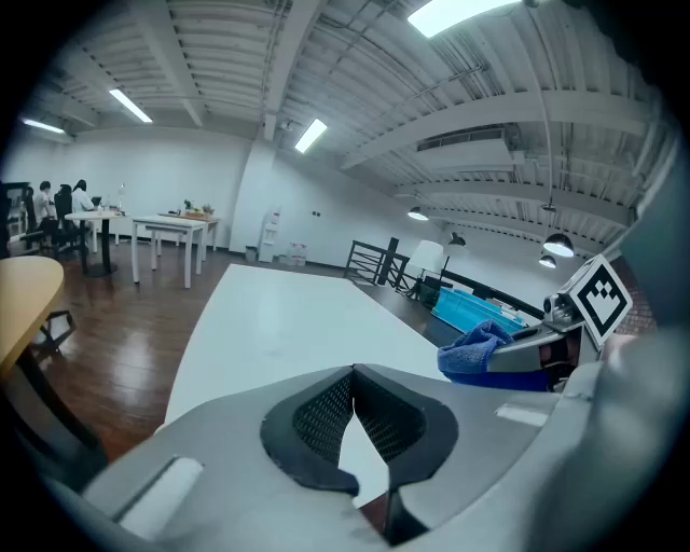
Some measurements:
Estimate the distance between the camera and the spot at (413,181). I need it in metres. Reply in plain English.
The distance from the camera to the spot at (413,181) is 3.82 m.
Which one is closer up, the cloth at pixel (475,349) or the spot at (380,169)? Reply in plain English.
Looking at the cloth at pixel (475,349) and the spot at (380,169), what sits nearer the lens is the cloth at pixel (475,349).
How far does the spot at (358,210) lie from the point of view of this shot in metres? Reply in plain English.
The z-distance from the camera to the spot at (358,210) is 4.28 m.
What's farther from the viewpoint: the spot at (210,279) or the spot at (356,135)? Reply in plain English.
Comparing the spot at (210,279) with the spot at (356,135), the object at greater depth is the spot at (356,135).
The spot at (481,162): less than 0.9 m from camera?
No.
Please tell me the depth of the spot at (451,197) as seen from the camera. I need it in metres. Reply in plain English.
The spot at (451,197) has a depth from the camera of 3.70 m.
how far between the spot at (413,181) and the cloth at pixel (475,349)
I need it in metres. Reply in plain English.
Taking depth into account, the spot at (413,181) and the cloth at pixel (475,349) are 4.81 m apart.
